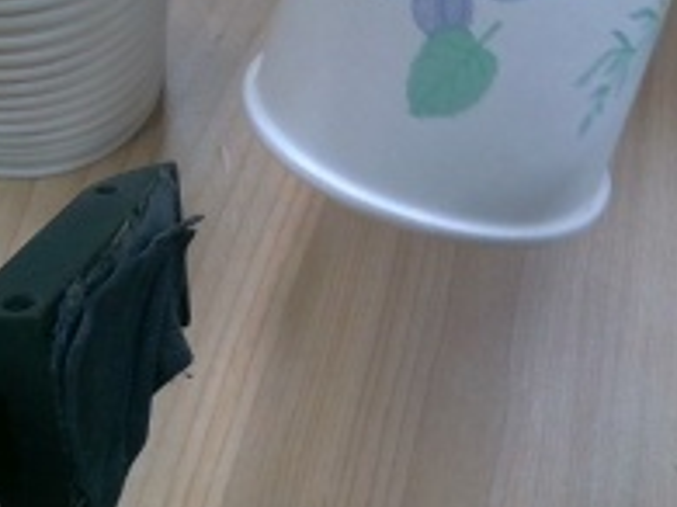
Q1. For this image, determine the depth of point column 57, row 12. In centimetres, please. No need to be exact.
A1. Roughly 14 cm

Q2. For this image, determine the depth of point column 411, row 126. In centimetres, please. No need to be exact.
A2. Roughly 11 cm

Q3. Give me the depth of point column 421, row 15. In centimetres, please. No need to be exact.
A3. Roughly 10 cm

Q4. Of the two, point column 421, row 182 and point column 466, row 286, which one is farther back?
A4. Point column 466, row 286

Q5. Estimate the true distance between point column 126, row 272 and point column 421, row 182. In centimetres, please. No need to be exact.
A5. Roughly 5 cm

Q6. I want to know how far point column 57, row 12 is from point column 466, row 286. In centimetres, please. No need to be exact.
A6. Roughly 12 cm

